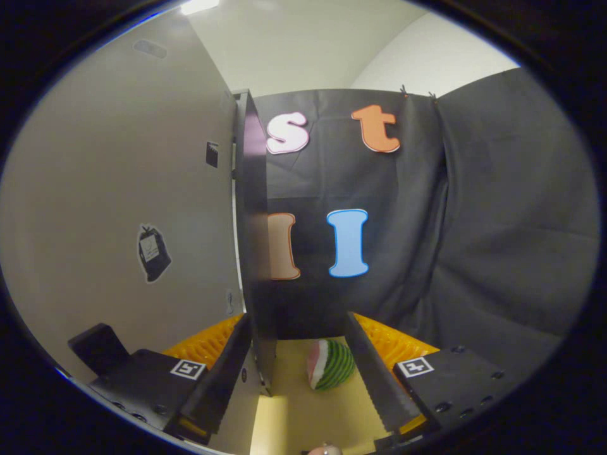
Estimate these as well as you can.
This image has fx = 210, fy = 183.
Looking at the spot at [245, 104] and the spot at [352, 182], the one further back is the spot at [352, 182].
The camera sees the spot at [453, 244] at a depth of 649mm.
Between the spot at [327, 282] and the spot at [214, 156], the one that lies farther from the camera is the spot at [327, 282].
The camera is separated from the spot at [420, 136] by 669mm.
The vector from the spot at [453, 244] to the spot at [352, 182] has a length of 491mm.
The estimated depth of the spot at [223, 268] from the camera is 304mm.
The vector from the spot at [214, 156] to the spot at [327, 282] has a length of 709mm.
